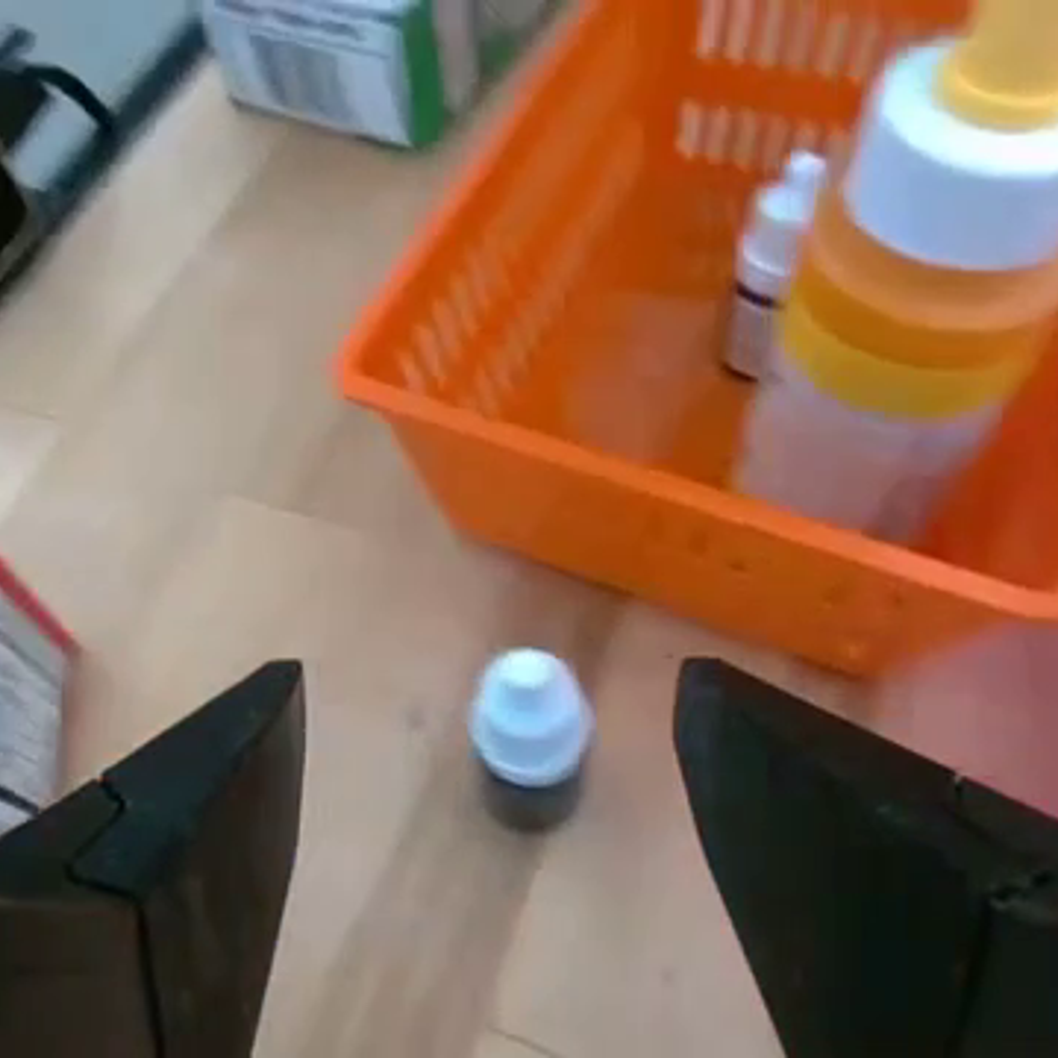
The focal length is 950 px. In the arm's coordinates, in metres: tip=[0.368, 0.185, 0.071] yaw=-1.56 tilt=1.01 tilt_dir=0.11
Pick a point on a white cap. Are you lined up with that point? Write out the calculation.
White cap: at (524, 733)
Going straight down, the gripper lands at: (516, 879)
Error right in the picture ≈ 0.003 m
Error up in the picture ≈ 0.008 m
Picture right, in the arm's axes = (cos(yaw), sin(yaw)) = (cos(-1.56), sin(-1.56)) = (0.011, -1.000)
Picture up, in the arm's axes = (-sin(yaw), cos(yaw)) = (1.000, 0.011)
Move = error right × picture right + error up × picture up = 0.003 × (0.011, -1.000) + 0.008 × (1.000, 0.011) = (0.008, -0.003) m
New position = tip + move = (0.368, 0.185) + (0.008, -0.003) = (0.376, 0.182) m
Length of the move = √(0.008² + (-0.003)²) = 0.009 m
Lined up (within 0.02 m)? 0.009 < 0.02, so yes
